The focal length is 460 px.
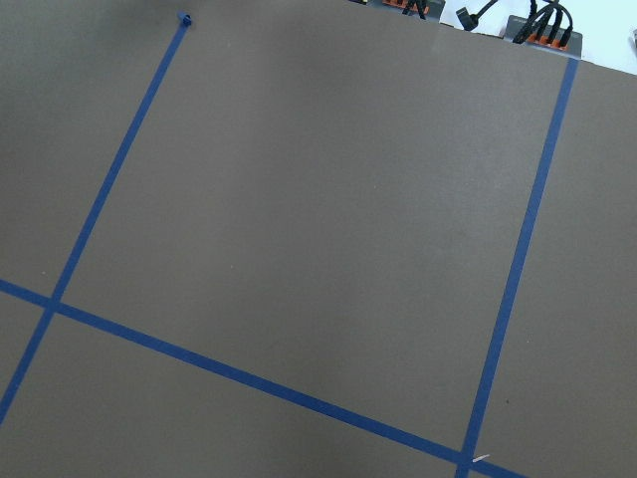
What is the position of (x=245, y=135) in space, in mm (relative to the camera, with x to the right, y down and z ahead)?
(-75, -102, 464)

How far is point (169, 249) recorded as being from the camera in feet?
1.44

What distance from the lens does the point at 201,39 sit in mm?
496

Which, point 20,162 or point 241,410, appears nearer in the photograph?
point 241,410

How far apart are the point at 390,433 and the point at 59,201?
383 mm

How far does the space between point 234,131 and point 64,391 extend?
288mm

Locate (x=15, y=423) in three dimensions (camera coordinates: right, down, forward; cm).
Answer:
(-27.0, 16.5, 40.5)

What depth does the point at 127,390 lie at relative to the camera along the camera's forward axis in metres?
0.41

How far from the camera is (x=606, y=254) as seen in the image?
1.361 feet

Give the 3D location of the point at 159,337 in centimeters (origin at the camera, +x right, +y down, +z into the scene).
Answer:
(-14.5, 9.0, 41.8)

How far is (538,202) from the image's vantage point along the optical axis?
430mm

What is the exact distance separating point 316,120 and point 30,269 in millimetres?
312

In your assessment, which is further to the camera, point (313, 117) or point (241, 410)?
point (313, 117)

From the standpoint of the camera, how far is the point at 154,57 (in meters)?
0.49

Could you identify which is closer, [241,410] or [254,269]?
[241,410]

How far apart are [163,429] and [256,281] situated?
150mm

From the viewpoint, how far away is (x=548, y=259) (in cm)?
41.6

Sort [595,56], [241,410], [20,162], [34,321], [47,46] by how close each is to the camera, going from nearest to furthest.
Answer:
[241,410]
[34,321]
[20,162]
[47,46]
[595,56]

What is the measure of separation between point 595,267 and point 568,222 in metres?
0.05

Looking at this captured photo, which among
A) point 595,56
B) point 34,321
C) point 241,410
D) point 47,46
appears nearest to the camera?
point 241,410

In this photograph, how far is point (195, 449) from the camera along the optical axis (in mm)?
392

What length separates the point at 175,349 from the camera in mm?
414

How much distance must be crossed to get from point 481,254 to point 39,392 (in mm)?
418
